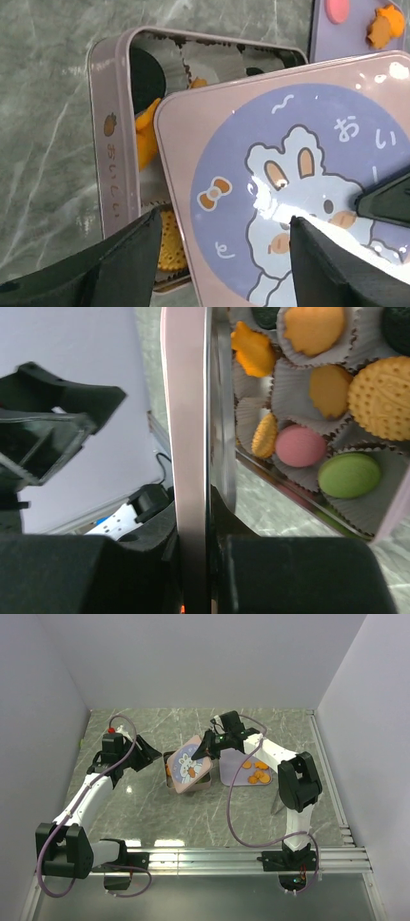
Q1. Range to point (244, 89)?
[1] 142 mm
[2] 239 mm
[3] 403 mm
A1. 2

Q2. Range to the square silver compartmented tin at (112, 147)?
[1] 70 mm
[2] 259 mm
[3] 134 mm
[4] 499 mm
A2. 2

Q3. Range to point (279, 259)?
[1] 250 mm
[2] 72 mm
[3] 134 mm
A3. 1

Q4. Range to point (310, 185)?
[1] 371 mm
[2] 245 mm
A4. 2

